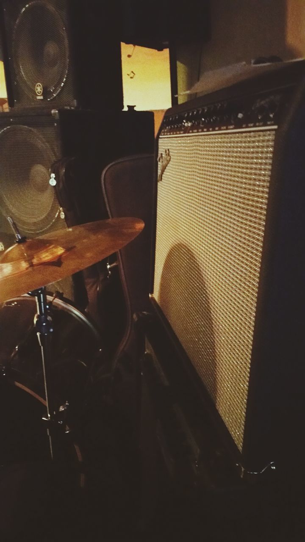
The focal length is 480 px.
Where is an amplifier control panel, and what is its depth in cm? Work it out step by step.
Location: (228, 114)
Opposite edges: (161, 127), (284, 104)
Apparent span = sqrt((284 - 161)**2 + (127 - 104)**2) = 125 px
Actual span ~ 19.5 cm
Depth = focal length * actual span / apparent span = 480 * 19.5 / 125 = 74.9 cm
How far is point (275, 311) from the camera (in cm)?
65.7
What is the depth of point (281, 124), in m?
0.610
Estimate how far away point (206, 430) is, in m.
0.857
